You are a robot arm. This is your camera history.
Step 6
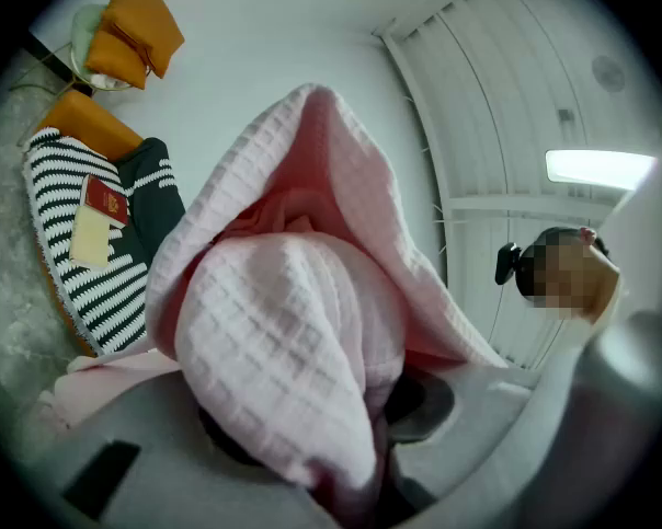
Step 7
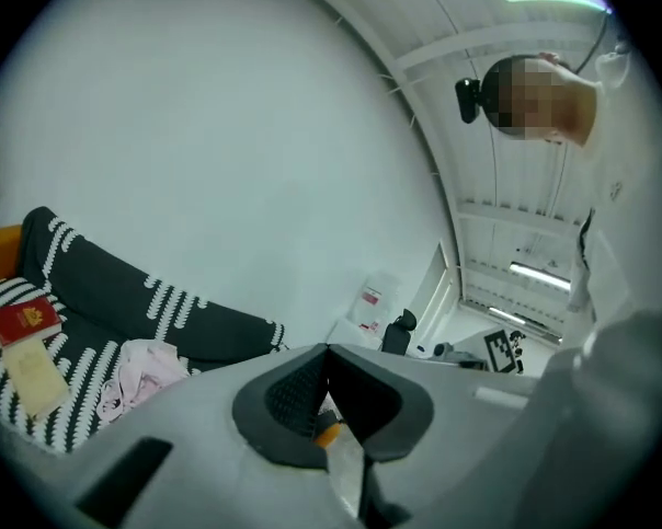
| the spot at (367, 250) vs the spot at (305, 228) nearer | spot at (305, 228) |
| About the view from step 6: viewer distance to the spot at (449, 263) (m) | 1.70 |
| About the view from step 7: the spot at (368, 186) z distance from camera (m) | 1.17 |
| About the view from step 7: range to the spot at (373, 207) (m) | 1.26 |
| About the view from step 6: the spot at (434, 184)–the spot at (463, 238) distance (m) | 0.65 |
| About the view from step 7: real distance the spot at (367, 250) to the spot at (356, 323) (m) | 0.59 |
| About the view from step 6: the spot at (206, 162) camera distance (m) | 0.76 |
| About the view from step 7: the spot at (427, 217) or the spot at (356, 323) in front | spot at (356, 323) |
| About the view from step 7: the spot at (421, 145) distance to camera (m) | 1.49 |
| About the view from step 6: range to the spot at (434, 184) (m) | 1.53 |
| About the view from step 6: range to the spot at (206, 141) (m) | 0.72 |
